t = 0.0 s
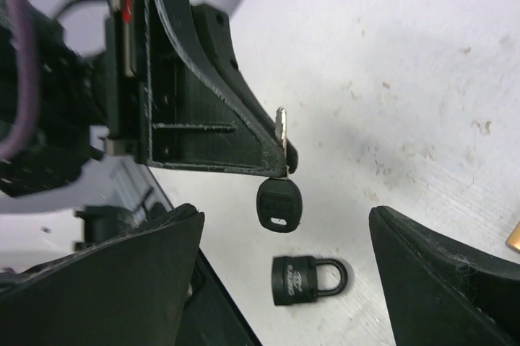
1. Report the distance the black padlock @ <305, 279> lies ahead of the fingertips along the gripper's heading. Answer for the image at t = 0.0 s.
Close to 2.0 in.
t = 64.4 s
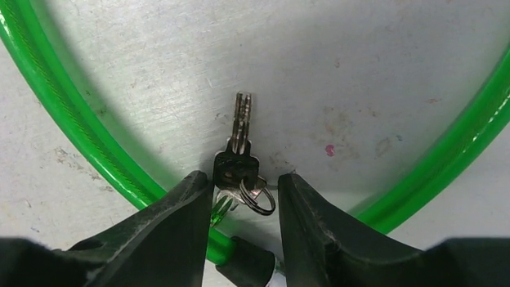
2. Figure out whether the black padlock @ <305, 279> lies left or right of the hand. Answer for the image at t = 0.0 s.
That's right.
